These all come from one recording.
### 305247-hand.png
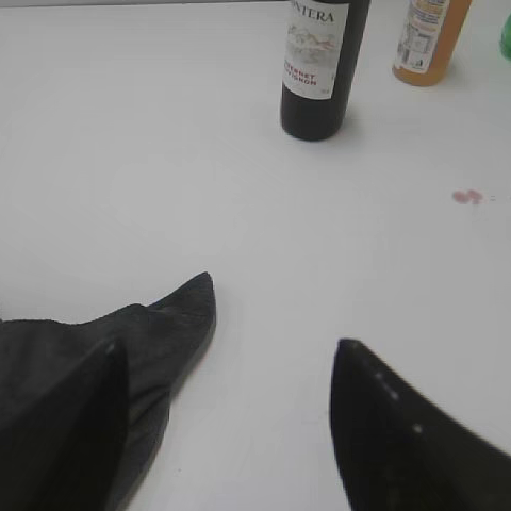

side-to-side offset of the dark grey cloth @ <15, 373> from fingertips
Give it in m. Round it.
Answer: Probably 0.12 metres left.
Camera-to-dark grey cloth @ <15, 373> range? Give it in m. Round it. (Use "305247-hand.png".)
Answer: About 0.30 metres.
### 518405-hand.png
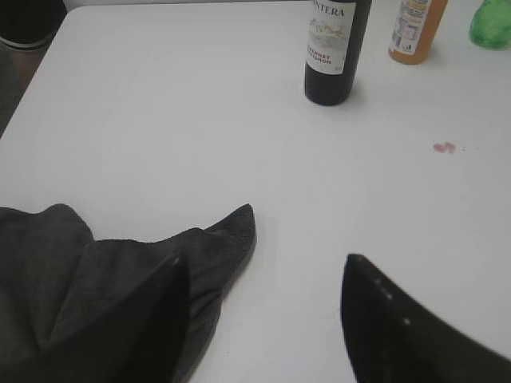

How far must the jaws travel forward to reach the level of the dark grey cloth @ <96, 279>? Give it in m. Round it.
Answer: 0.15 metres ahead.
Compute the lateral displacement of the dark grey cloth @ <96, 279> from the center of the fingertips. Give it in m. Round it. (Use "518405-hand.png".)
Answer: That's 0.12 metres left.
